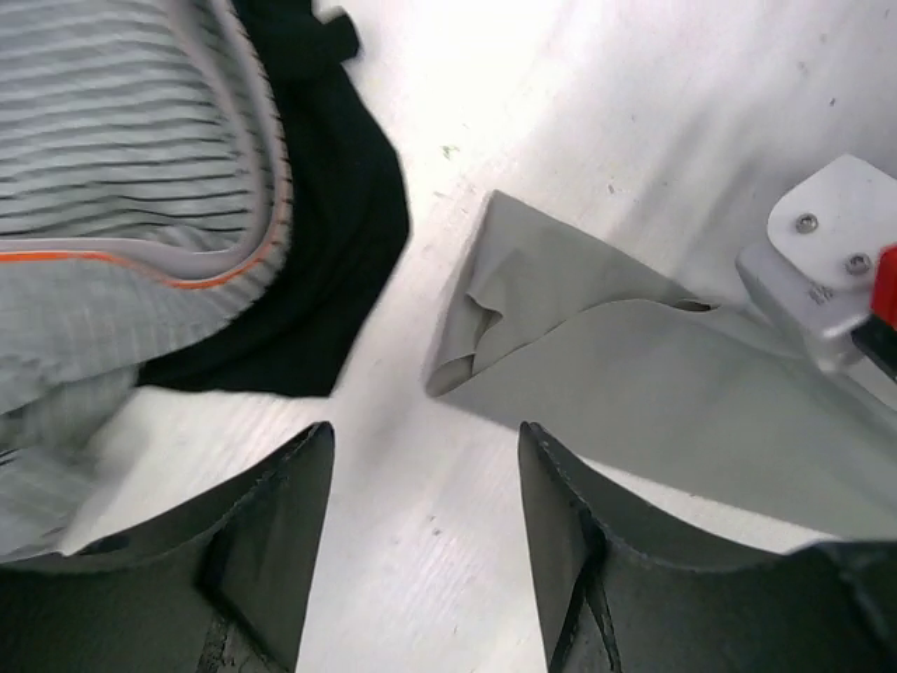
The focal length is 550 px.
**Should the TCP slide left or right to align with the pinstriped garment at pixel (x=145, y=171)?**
left

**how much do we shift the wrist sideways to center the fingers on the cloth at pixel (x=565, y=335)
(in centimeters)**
right: 5.4 cm

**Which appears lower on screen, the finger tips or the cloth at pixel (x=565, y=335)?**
the finger tips

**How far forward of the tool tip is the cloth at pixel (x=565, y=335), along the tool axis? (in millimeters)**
approx. 74 mm

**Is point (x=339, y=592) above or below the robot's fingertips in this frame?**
below

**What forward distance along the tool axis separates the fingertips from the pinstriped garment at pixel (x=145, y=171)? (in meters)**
approx. 0.090 m

